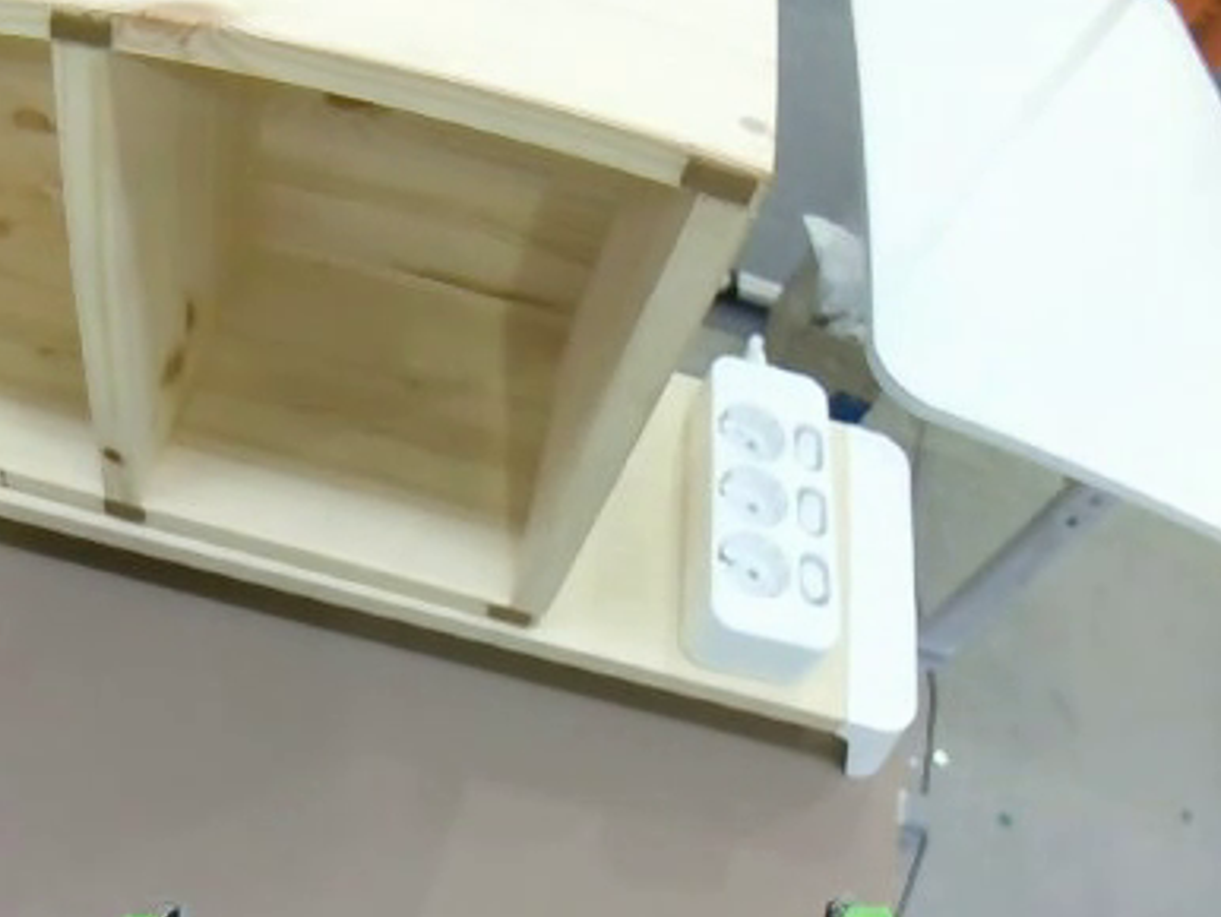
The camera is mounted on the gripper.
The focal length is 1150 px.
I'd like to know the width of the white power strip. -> 7.7 cm
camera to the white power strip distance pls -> 58.2 cm
